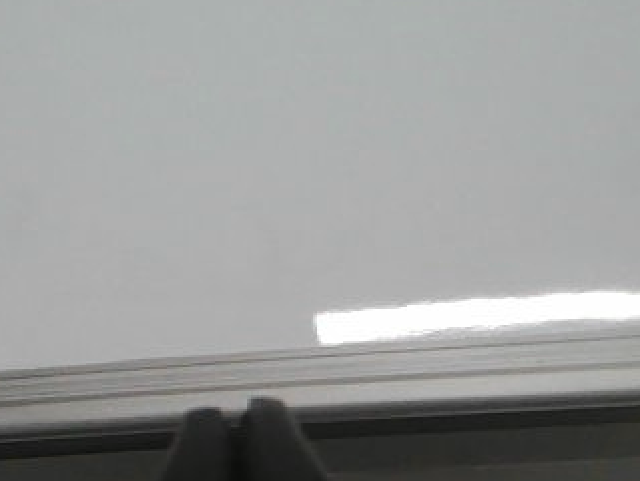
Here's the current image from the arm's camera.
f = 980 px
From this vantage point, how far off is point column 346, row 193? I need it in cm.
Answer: The camera is 29.5 centimeters from point column 346, row 193.
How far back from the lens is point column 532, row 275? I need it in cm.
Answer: It's about 28.8 centimeters away.
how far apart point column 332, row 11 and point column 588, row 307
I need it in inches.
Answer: Best guess: 4.5 inches.
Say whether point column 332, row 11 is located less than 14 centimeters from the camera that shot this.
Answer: no
